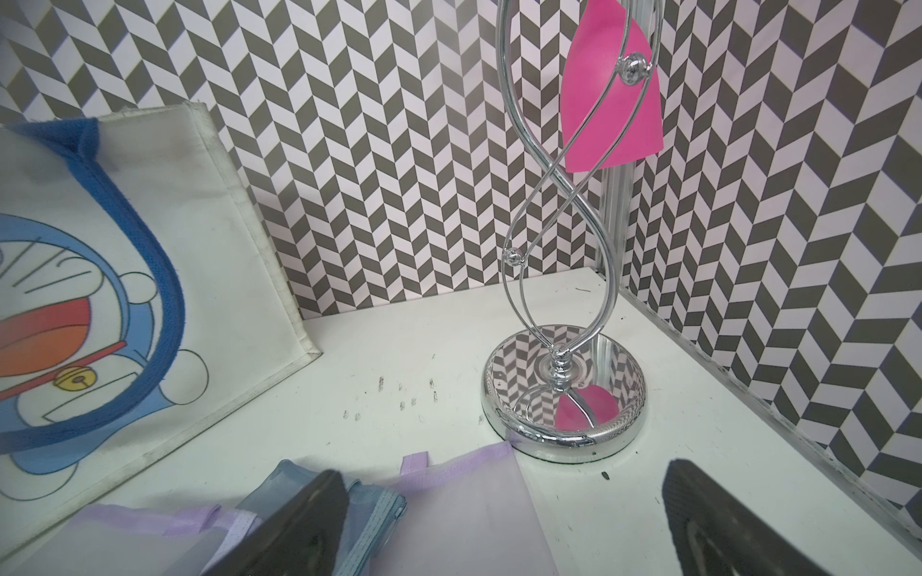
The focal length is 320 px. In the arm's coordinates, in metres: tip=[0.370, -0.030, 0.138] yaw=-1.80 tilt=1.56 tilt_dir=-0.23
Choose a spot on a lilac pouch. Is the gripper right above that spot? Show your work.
Lilac pouch: pixel (468, 509)
Going straight down, the gripper lands: below the image
Gap right in the image ≈ -0.022 m
Gap up in the image ≈ 0.066 m
Image right, in the arm's axes = (cos(yaw), sin(yaw)) = (cos(-1.80), sin(-1.80)) = (-0.227, -0.974)
Image up, in the arm's axes = (-sin(yaw), cos(yaw)) = (0.974, -0.227)
Move = gap right · image right + gap up · image up = -0.022 · (-0.227, -0.974) + 0.066 · (0.974, -0.227) = (0.069, 0.006) m
New position = tip + move = (0.370, -0.030) + (0.069, 0.006) = (0.439, -0.024) m
Length of the move = √(0.069² + 0.006²) = 0.069 m
Lined up (within 0.02 m)? 0.069 ≥ 0.02, so no
